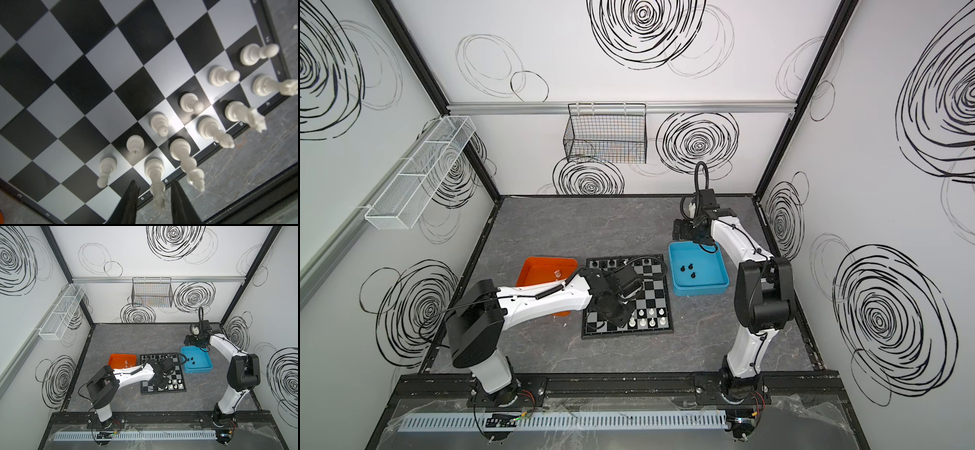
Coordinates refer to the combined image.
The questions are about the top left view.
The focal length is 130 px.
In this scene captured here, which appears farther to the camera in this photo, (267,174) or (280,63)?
(267,174)

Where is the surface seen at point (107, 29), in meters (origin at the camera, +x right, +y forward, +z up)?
(-0.031, 0.095, 0.057)

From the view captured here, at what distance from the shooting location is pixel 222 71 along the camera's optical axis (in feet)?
0.322

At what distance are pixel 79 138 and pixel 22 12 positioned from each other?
91 millimetres

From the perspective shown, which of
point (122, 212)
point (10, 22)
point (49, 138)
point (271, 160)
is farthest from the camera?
point (271, 160)

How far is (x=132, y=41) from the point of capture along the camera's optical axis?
98 mm

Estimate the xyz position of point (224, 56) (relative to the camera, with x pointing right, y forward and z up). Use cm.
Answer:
(6.5, 10.5, 4.4)

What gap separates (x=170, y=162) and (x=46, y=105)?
11.9 centimetres

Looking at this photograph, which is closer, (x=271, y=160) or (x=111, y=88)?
(x=111, y=88)

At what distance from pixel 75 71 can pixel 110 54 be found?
0.098ft

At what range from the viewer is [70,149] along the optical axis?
116 millimetres

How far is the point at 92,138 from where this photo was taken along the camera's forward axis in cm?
11.4

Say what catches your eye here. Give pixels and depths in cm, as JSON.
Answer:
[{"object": "board", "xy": [73, 77], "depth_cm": 10.2}, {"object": "pawn", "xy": [135, 144], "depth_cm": 10.8}]

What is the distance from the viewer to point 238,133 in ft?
0.409

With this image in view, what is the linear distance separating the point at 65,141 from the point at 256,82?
17.8 cm

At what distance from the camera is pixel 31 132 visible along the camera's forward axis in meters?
0.110

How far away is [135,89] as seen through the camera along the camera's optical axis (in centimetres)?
10.7

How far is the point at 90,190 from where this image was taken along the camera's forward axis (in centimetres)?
12.7
